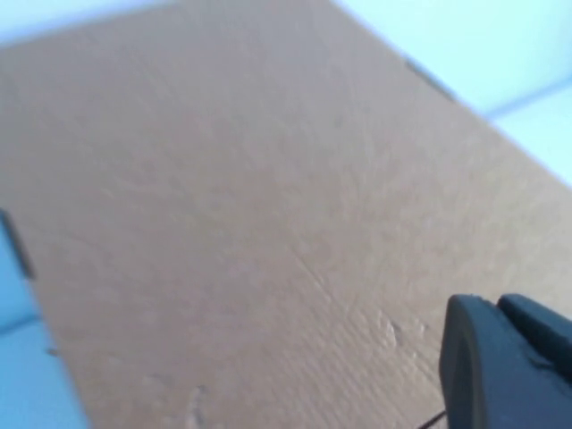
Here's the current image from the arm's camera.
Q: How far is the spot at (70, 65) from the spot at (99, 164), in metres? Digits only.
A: 0.100
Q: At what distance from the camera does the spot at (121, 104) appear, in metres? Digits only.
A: 0.328
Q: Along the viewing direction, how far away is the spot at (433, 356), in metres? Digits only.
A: 0.232
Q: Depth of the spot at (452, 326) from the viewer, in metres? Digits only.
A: 0.111
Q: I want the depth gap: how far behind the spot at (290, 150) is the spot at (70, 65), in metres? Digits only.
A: 0.048
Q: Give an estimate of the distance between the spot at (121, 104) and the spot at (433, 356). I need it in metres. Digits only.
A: 0.227
